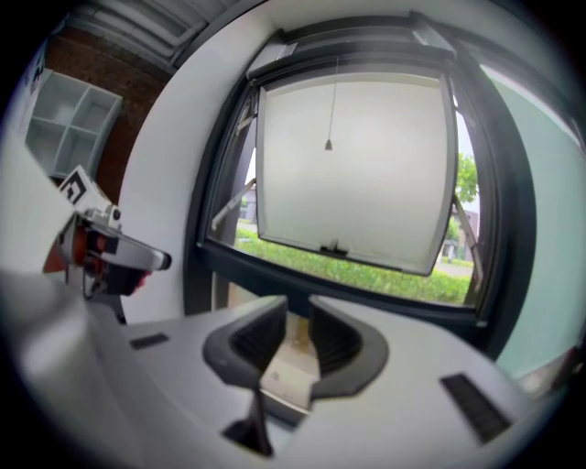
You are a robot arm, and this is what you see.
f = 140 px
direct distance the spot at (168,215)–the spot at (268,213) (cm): 44
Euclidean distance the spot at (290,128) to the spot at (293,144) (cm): 8
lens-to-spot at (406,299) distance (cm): 21
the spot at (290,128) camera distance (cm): 53
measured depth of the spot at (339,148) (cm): 47
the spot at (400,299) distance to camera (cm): 21
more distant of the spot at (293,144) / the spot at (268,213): spot at (268,213)
